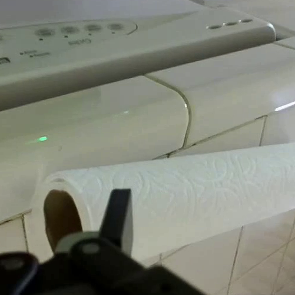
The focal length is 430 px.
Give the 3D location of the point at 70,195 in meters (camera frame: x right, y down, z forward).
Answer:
(-0.040, 0.025, 0.227)

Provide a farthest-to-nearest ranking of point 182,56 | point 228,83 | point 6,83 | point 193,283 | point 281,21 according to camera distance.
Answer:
point 281,21
point 193,283
point 182,56
point 228,83
point 6,83

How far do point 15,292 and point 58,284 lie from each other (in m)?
0.01

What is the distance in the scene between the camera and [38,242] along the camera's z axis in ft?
0.88

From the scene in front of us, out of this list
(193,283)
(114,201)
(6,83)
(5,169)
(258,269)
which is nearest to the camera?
(114,201)

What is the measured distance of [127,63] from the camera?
12.93 inches

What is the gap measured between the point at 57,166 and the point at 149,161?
56 millimetres

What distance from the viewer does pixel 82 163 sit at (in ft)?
0.85

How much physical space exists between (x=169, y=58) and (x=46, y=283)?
0.874ft

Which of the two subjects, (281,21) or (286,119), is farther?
(281,21)

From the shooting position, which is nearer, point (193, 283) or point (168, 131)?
point (168, 131)

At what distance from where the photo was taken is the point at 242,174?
29.6 cm

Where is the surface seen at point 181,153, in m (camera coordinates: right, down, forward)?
(0.025, 0.004, 0.316)

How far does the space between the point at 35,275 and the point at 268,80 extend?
0.922 ft

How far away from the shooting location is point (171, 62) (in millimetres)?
352

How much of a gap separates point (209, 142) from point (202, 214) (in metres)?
0.08

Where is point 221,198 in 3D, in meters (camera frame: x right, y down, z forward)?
(0.048, 0.033, 0.277)

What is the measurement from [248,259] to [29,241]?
0.29 meters

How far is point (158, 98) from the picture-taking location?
28.7 centimetres

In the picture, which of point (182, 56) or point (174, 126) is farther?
point (182, 56)

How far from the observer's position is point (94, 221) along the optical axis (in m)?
0.22

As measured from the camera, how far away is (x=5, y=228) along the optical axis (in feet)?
0.81

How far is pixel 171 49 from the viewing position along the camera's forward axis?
35.2 centimetres
